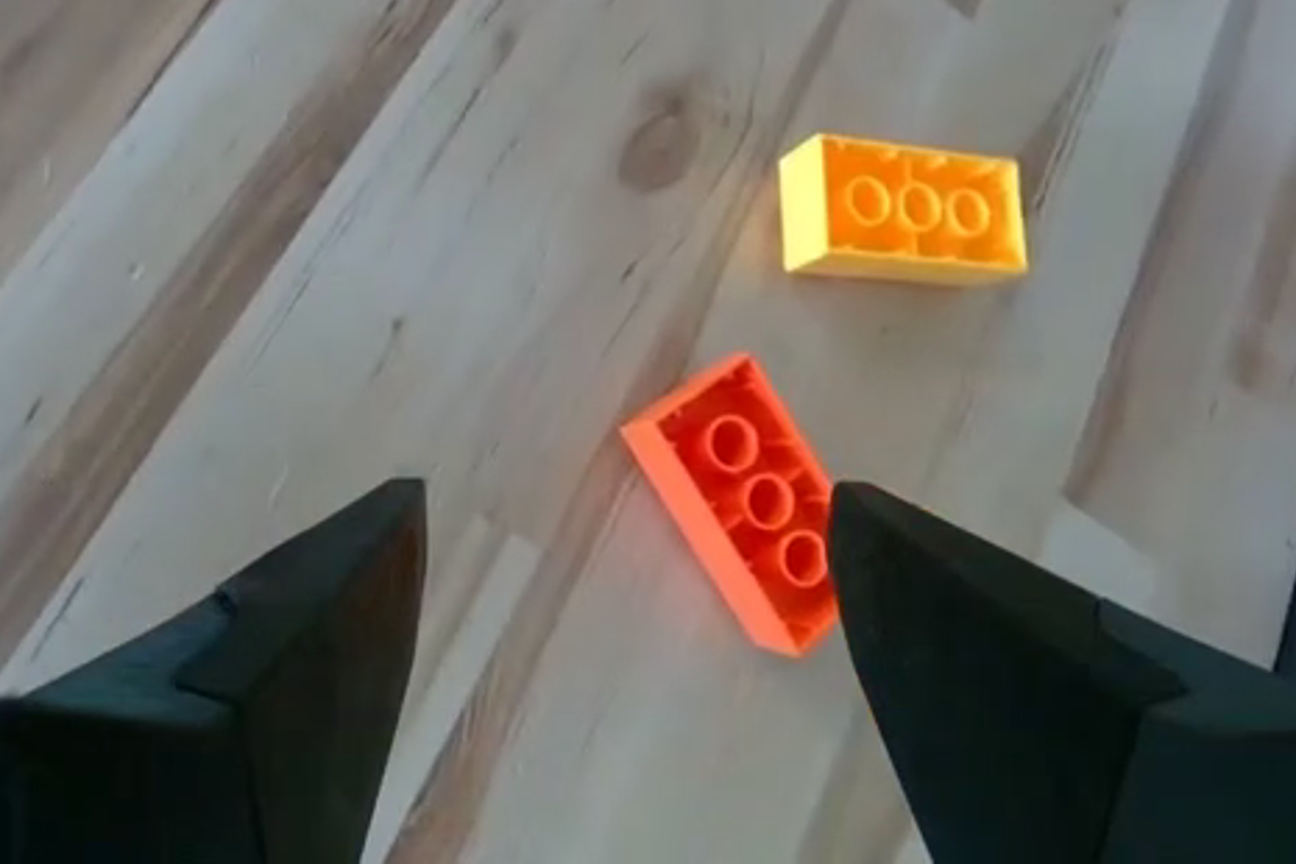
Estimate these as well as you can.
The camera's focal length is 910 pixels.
From the red block at (756, 500), how far is the orange block at (904, 207)? [centimeters] Round it. Reply in plain English.
The distance from the red block at (756, 500) to the orange block at (904, 207) is 9 cm.
Report the longest visible dimension of the orange block at (904, 207). [centimeters] Round it. Reply in plain English.
The true length of the orange block at (904, 207), not its pixel size, is 7 cm.
2 cm: is the orange block at (904, 207) wider than that? (Y/N)
Y.
